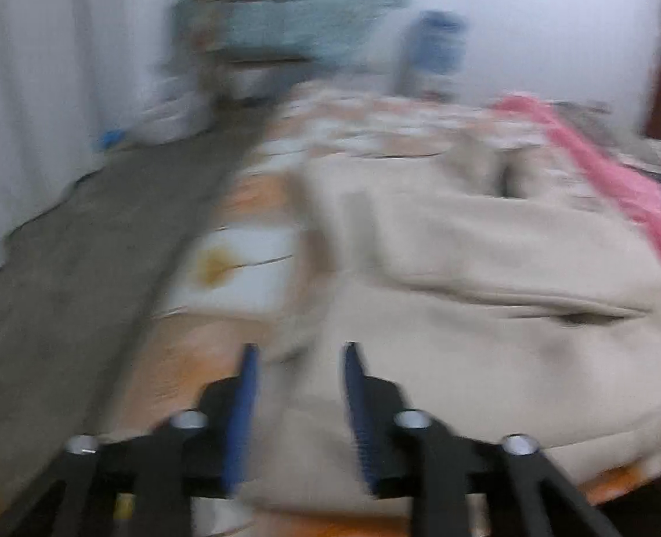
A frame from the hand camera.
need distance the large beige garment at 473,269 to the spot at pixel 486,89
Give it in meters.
Around 2.188 m.

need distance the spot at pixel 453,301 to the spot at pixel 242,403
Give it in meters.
Around 0.193 m.

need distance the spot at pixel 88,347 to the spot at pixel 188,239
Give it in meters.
Around 0.452 m.

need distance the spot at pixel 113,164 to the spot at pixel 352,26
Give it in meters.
Around 1.503 m.

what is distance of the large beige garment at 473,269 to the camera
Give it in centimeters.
I'd say 26.1 cm.

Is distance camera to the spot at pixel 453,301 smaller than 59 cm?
yes

